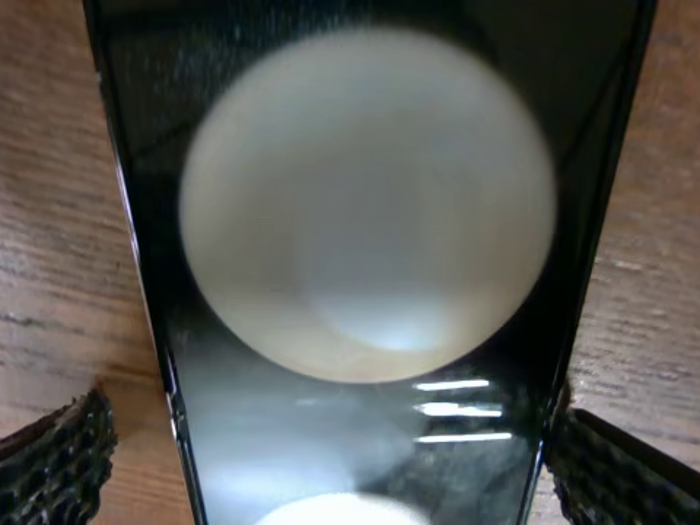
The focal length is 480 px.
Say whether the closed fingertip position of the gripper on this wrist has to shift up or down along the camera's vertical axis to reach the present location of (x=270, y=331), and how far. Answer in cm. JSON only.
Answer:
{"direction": "up", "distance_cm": 2.1}

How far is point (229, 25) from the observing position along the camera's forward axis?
6.6 centimetres

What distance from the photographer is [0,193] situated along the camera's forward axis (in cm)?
7.7

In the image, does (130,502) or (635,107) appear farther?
(130,502)

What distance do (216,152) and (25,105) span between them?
0.030 metres

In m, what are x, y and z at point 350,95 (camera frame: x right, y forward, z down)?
(0.000, 0.070, -0.025)

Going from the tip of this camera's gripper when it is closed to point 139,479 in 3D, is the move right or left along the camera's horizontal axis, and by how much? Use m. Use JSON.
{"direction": "left", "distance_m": 0.044}

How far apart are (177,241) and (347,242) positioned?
29 mm

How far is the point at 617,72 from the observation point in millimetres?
71

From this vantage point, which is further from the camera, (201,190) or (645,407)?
(645,407)

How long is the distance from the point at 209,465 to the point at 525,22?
0.101 m

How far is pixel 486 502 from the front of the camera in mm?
105

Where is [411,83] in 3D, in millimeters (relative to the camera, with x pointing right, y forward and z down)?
(9, 69, -26)

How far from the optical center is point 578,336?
0.303 ft

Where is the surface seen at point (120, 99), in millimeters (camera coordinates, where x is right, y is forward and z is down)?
(-35, 71, -25)

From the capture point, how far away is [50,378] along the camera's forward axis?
0.305 feet

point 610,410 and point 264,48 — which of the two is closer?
point 264,48

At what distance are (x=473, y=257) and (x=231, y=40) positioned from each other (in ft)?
0.167

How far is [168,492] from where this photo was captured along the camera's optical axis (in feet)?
0.349

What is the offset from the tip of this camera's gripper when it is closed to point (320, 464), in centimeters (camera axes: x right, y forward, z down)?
(-0.3, 0.4, 0.8)

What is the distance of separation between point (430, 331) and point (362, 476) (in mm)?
38

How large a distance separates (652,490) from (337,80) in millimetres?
78

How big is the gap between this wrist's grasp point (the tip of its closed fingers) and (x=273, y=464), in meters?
0.016

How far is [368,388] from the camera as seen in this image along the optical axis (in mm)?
92

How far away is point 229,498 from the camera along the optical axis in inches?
4.08
